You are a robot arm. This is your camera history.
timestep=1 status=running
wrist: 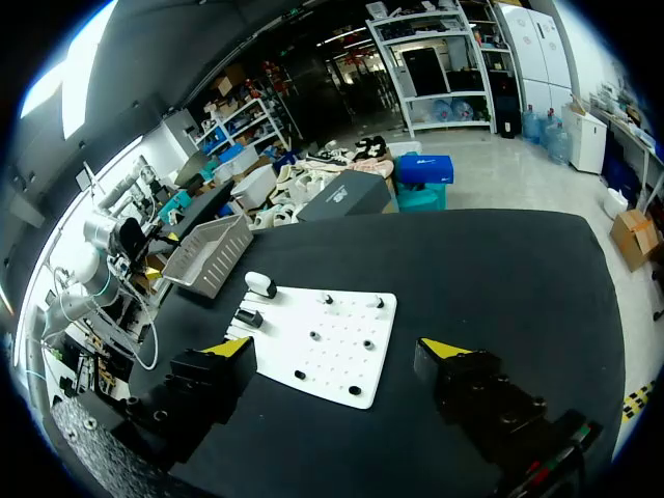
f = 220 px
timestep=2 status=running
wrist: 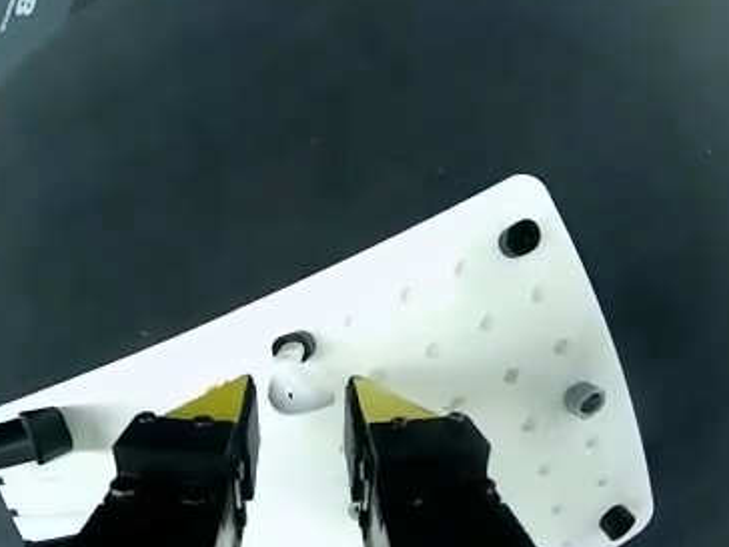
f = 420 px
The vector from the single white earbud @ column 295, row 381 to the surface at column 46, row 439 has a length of 0.10m.
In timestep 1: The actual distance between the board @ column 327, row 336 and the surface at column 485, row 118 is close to 3.18m.
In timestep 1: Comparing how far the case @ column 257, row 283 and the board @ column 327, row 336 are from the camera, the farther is the case.
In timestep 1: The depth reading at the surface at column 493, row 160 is 1.61m.
